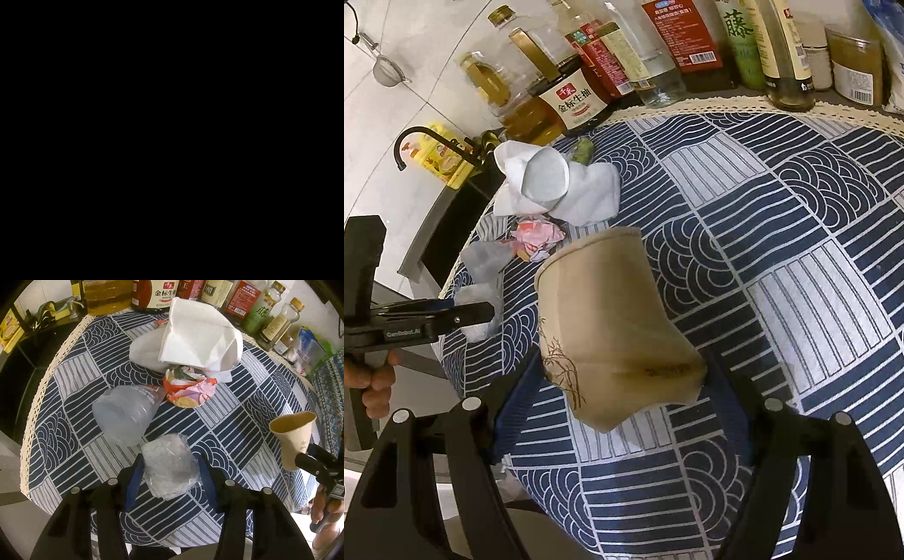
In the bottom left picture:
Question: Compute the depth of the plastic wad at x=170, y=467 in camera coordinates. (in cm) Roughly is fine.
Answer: Looks like 10 cm.

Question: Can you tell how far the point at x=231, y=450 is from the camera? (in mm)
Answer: 167 mm from the camera.

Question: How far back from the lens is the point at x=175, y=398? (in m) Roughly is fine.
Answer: Estimated at 0.15 m.

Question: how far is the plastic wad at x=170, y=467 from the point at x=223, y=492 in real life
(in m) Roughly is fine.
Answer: Roughly 0.04 m in a straight line.

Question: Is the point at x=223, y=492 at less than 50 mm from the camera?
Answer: Nope

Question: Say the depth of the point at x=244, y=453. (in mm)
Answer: Close to 169 mm.

